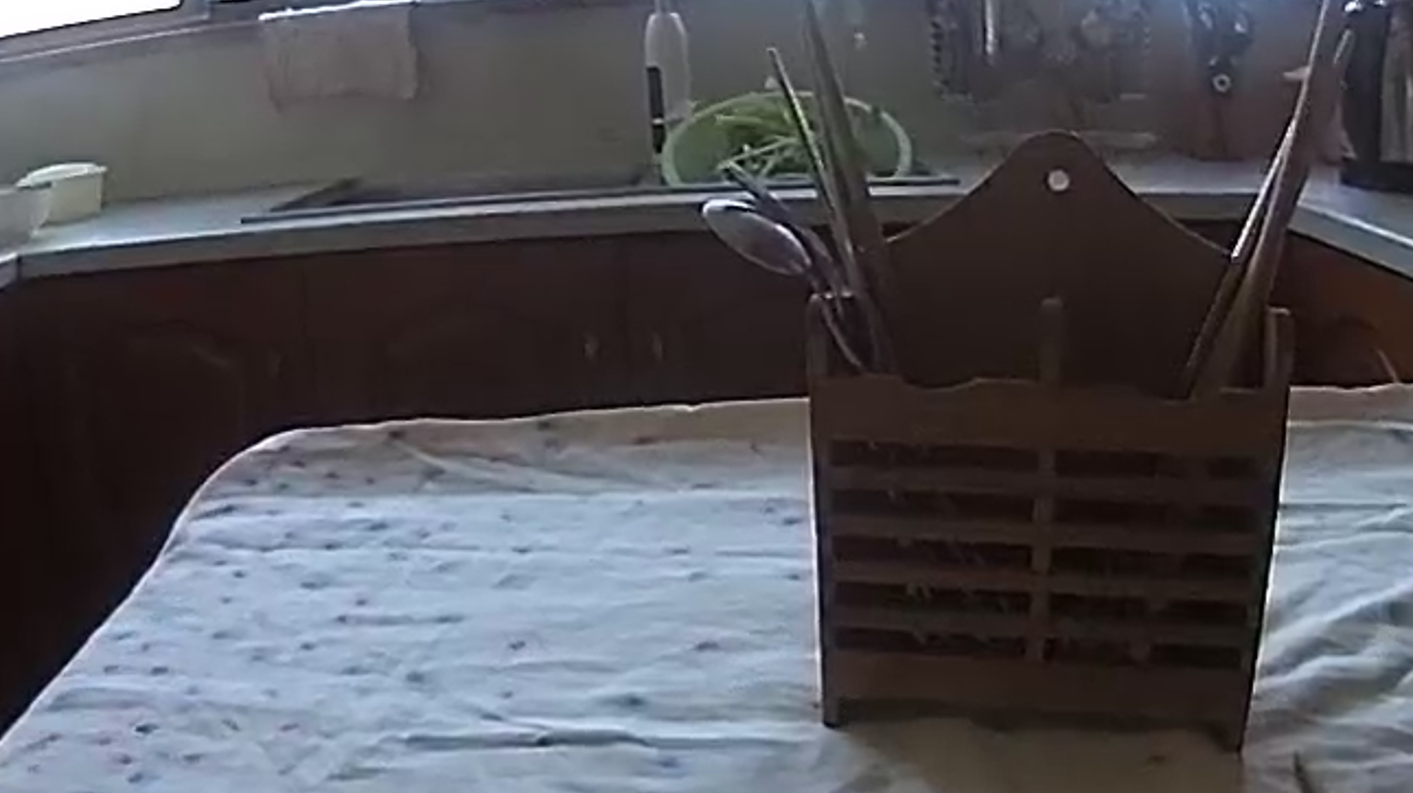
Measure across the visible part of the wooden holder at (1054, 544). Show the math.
Actual span ~ 19.1 cm
Edge pixels: (1032, 718), (1062, 138)
Span in pixels = sqrt((1062 - 1032)**2 + (718 - 138)**2) = 581 px
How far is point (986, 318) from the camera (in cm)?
44.2
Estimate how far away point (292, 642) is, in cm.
51.7
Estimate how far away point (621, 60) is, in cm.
185.8
